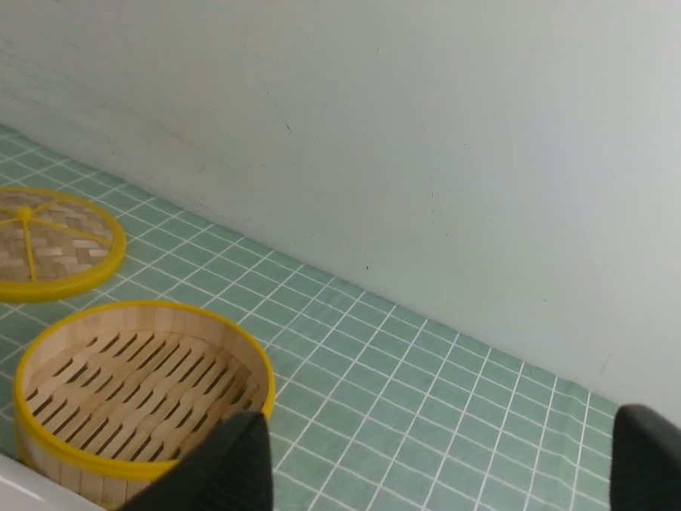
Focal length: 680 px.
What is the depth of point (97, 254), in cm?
83.4
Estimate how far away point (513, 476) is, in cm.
74.6
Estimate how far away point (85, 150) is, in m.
1.04
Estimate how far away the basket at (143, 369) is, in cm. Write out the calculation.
Actual size: about 23.3 cm
Opposite edges: (20, 454), (235, 326)
Apparent size = sqrt((235 - 20)^2 + (454 - 326)^2) = 250 px
Distance from the camera = focal length * actual size / apparent size = 680 * 23.3 / 250 = 63.4 cm
